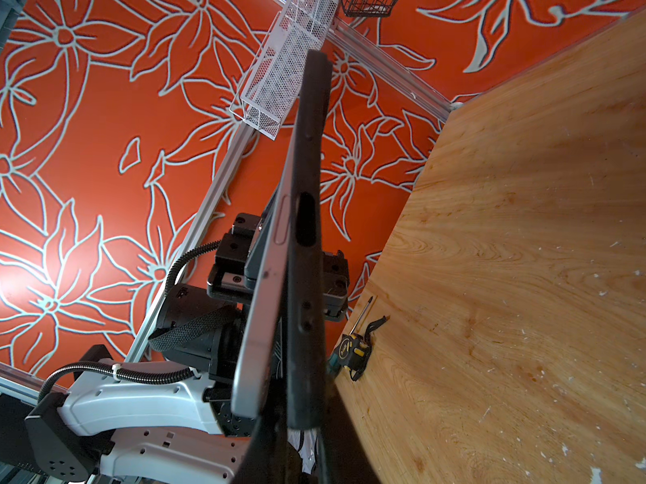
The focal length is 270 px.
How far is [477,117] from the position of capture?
578 mm

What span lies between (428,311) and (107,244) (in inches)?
27.14

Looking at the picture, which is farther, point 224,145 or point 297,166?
point 224,145

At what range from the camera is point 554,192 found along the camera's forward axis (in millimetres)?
353

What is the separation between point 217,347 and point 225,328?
0.015m

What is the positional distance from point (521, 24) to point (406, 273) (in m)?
0.440

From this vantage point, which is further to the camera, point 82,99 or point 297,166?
point 82,99

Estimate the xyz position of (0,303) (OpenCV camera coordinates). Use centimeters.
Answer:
(-72.2, 12.8, 55.7)

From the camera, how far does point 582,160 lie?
1.111ft

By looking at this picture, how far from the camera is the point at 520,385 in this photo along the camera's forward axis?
290mm

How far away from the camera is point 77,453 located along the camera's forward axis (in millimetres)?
281

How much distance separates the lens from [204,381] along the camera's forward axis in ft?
0.860

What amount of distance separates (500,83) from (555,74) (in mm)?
161

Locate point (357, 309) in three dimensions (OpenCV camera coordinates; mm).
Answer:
(79, 149, 662)

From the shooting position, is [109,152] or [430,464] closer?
[430,464]

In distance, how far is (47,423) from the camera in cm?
26.4

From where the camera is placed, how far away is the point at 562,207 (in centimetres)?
33.5

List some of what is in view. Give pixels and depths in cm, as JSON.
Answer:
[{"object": "phone case", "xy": [305, 273], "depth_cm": 7.8}]
